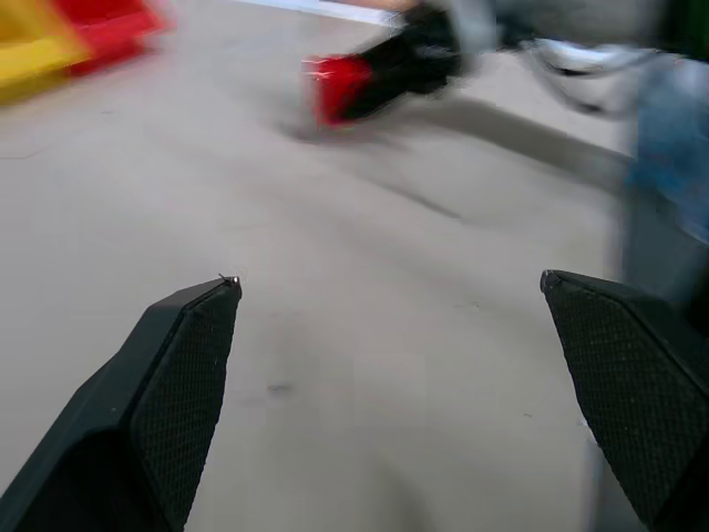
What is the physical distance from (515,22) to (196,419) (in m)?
0.336

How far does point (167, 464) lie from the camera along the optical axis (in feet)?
0.210

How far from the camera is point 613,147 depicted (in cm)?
35.1

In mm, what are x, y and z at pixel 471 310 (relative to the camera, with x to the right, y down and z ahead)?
(55, 20, 205)

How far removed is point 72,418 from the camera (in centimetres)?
5.7

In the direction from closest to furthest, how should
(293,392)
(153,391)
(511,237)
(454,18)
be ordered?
(153,391)
(293,392)
(511,237)
(454,18)

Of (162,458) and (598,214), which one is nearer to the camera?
(162,458)

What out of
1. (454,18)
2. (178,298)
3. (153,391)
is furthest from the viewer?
(454,18)

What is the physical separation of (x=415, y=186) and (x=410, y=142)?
0.065 m

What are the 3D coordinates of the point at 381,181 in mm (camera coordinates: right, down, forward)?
(18, -57, 292)

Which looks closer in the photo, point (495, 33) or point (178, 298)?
point (178, 298)

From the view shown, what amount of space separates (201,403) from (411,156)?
27.4 centimetres

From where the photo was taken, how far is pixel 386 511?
0.135 m

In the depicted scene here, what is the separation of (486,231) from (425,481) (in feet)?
0.509

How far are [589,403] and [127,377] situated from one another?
0.080 meters

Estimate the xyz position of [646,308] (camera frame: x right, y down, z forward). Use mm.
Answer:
(48, 7, 71)

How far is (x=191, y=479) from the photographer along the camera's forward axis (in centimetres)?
7.1

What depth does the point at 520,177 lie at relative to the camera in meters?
0.306

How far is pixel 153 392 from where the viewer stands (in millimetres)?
61

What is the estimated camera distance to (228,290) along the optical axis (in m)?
0.094

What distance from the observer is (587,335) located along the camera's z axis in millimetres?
83

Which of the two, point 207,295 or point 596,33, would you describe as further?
point 596,33

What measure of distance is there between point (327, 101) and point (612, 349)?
294 millimetres
